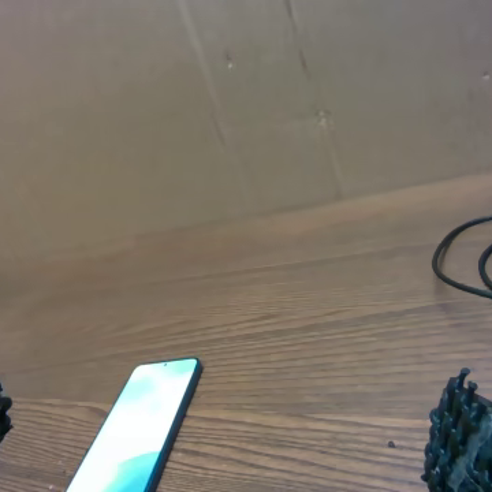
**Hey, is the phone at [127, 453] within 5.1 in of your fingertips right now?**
No

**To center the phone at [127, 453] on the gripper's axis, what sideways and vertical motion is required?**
3.0 in left and 8.7 in down

